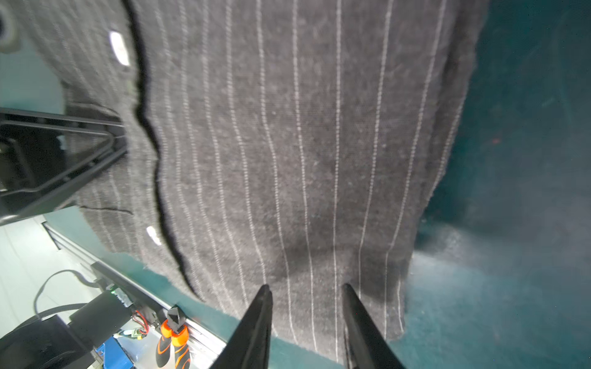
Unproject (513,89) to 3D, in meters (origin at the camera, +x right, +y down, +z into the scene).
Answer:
(0.069, -0.027, 0.066)

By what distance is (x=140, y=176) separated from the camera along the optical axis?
0.417ft

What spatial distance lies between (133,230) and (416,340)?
0.21 meters

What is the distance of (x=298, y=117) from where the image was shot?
76 millimetres

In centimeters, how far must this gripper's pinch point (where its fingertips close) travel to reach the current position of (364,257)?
3.6

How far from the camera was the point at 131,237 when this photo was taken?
0.17 m

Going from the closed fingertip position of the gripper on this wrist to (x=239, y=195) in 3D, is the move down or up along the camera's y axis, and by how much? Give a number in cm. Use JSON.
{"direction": "up", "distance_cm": 4.3}

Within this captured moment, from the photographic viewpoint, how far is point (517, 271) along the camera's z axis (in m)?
0.09

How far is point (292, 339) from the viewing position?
0.13 meters

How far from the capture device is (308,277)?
111 mm

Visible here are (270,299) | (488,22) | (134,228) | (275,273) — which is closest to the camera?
(488,22)

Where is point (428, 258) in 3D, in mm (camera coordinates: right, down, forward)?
(63, 36, 100)

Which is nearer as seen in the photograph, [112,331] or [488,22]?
[488,22]

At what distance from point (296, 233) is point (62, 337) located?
0.41 metres

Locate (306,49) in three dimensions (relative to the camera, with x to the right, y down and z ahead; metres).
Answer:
(0.002, -0.038, 0.064)

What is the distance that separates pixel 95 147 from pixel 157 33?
103mm

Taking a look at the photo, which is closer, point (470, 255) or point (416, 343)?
point (470, 255)

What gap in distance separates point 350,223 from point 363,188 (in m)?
0.02

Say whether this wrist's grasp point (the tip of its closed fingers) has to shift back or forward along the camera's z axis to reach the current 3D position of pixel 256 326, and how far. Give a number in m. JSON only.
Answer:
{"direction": "back", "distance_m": 0.025}

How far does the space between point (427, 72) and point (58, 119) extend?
197 mm

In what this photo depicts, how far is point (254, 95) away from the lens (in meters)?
0.08

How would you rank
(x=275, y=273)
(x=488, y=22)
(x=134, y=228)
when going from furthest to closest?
1. (x=134, y=228)
2. (x=275, y=273)
3. (x=488, y=22)

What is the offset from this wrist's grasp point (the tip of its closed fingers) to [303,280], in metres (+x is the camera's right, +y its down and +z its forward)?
(0.004, 0.001, 0.019)

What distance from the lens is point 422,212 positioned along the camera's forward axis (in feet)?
0.28

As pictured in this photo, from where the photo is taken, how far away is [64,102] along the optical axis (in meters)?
0.13

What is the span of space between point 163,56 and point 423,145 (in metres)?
0.10
